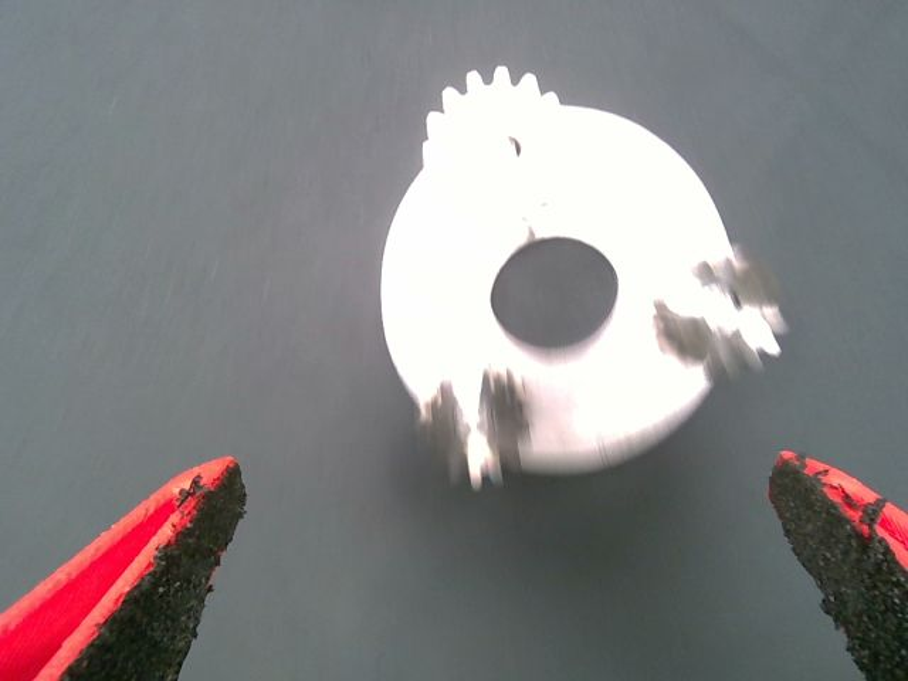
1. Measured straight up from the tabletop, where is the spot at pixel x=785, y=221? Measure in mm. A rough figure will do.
16
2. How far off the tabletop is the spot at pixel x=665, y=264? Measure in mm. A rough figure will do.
16
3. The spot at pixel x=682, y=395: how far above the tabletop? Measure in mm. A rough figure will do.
15
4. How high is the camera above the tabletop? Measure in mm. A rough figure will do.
221
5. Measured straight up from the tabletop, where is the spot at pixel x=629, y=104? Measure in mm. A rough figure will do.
17
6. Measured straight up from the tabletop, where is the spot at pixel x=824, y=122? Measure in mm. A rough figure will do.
22
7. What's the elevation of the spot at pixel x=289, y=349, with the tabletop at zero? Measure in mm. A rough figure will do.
0
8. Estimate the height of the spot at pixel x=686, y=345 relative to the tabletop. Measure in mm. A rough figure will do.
18
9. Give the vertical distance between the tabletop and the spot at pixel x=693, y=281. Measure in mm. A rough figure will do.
18
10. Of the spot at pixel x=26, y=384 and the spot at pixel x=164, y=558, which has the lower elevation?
spot at pixel x=26, y=384
